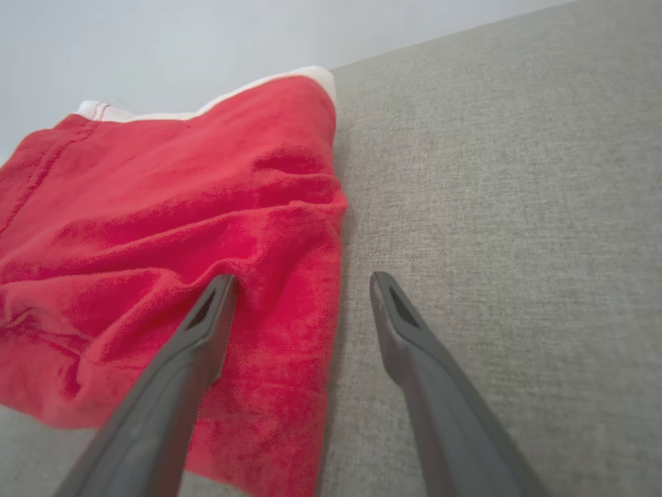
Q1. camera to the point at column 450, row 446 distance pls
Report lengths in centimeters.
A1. 5.9 cm.

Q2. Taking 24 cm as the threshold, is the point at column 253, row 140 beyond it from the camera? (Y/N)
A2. N.

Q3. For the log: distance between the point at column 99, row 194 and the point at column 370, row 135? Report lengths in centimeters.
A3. 13.7 cm.

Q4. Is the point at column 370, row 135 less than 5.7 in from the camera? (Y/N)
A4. N.

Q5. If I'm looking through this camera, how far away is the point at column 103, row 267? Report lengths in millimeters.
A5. 110 mm.

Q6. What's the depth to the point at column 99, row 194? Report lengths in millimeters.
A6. 142 mm.

